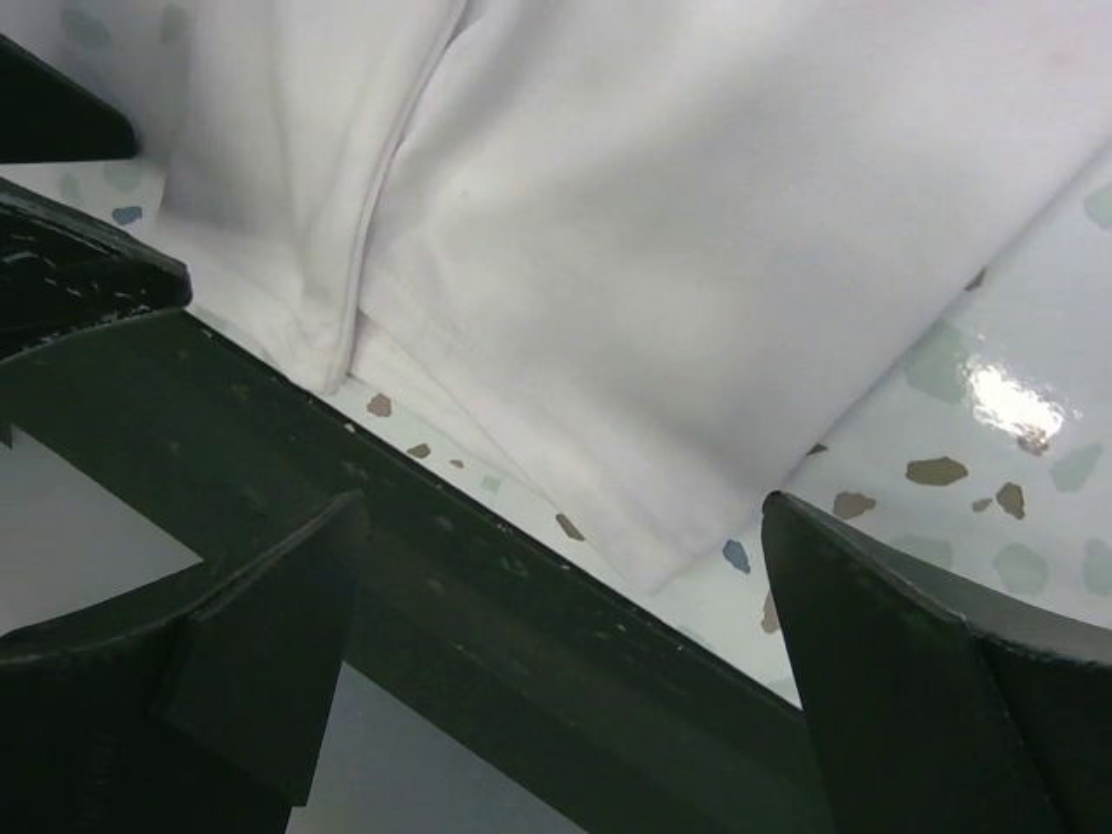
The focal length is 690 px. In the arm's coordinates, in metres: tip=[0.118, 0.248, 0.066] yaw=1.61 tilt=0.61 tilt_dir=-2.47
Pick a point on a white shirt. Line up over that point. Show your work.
White shirt: pixel (695, 244)
Where the gripper would land: (643, 418)
Error right in the image ≈ 0.012 m
Error up in the image ≈ 0.051 m
Image right, in the arm's axes = (cos(yaw), sin(yaw)) = (cos(1.61), sin(1.61)) = (-0.039, 0.999)
Image up, in the arm's axes = (-sin(yaw), cos(yaw)) = (-0.999, -0.039)
Move = error right × image right + error up × image up = 0.012 × (-0.039, 0.999) + 0.051 × (-0.999, -0.039) = (-0.051, 0.010) m
New position = tip + move = (0.118, 0.248) + (-0.051, 0.010) = (0.067, 0.258) m
Length of the move = √((-0.051)² + 0.010²) = 0.052 m
Lined up to begin with (within 0.02 m)? 0.052 ≥ 0.02, so no
